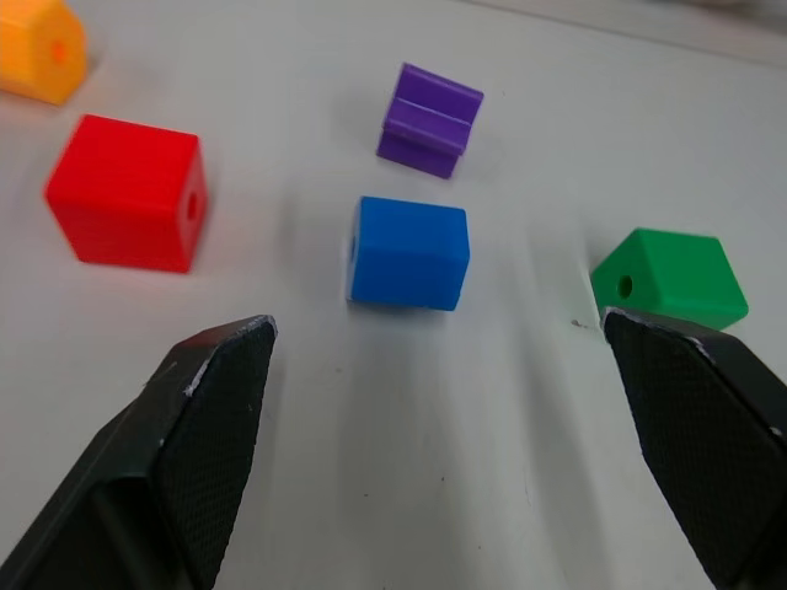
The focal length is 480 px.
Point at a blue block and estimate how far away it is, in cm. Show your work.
Pixel: (410, 252)
Endpoints: (403, 306), (416, 202)
Size in pixels = √((416 − 403)² + (306 − 202)²) = 105 px
Actual size ≈ 3.0 cm
Depth = focal length × actual size ÷ size in pixels = 480 × 3.0 ÷ 105 = 13.7 cm
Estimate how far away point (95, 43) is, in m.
0.178
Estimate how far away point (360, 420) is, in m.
0.128
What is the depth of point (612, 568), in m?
0.122
